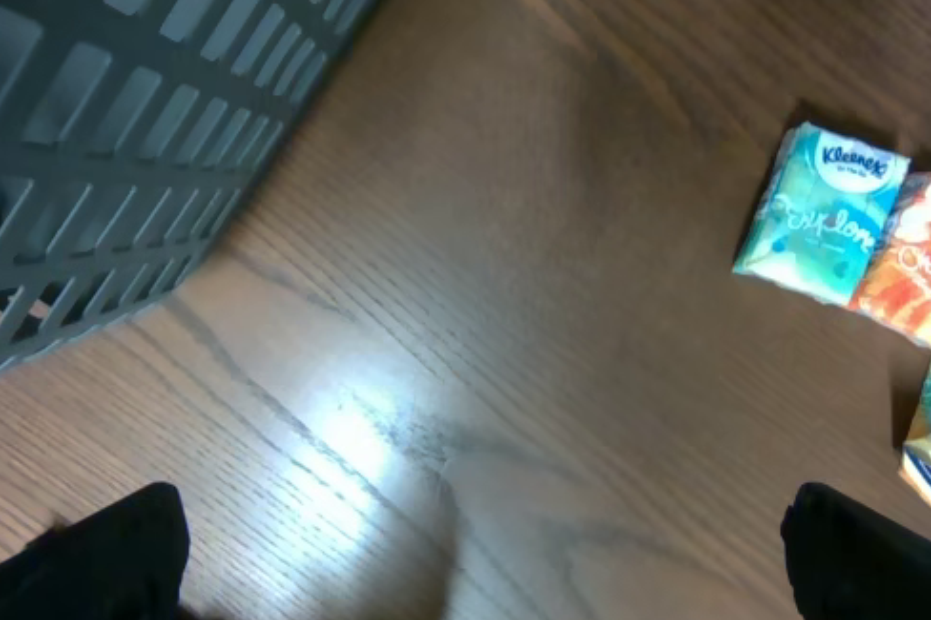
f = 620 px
The teal tissue pack seen at (x=838, y=178) lies roughly twenty-seven centimetres from the fingertips.
